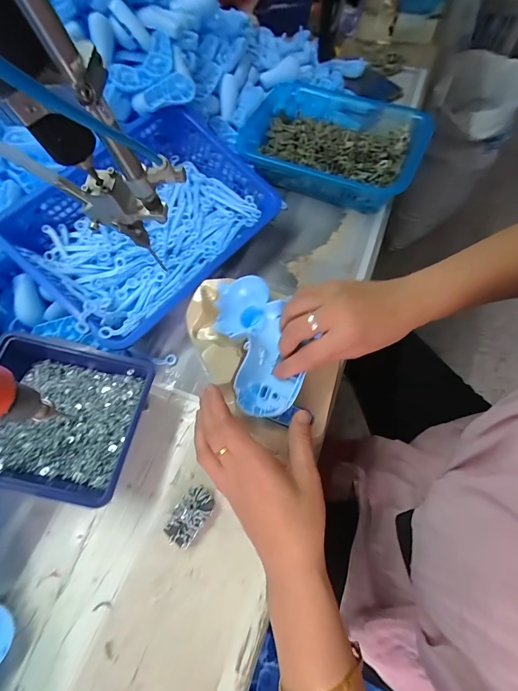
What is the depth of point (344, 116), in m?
0.458
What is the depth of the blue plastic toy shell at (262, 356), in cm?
33.5
